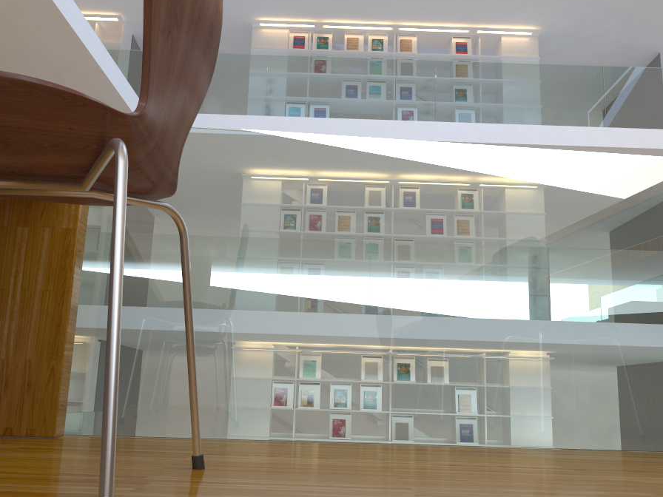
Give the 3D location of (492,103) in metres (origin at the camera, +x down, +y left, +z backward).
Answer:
(-1.55, -1.73, -7.09)

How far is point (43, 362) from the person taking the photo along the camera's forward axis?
4.59 ft

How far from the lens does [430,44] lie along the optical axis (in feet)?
28.7

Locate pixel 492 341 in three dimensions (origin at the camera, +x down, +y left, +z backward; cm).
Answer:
(23, -40, -162)

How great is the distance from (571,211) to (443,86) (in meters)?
5.69

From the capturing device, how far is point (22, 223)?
1464 mm

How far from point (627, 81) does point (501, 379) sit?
6585 millimetres

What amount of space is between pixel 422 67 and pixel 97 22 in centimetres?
429

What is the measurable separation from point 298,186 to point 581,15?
25.1 feet

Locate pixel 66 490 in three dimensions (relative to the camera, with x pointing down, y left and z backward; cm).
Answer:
(26, 28, -68)

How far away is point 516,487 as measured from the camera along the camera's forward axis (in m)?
0.84

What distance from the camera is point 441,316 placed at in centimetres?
162

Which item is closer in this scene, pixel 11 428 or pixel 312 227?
pixel 11 428

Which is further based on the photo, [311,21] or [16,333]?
[311,21]

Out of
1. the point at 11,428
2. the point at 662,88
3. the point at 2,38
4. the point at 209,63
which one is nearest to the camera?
the point at 209,63

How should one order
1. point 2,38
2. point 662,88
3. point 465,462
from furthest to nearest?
point 662,88
point 2,38
point 465,462

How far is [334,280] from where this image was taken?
1.61 metres

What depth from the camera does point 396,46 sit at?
8638mm

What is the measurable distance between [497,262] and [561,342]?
253mm

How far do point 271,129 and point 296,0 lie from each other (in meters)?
2.06

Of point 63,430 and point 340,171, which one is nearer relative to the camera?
point 63,430

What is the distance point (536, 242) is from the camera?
1686 mm

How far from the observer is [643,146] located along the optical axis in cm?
689
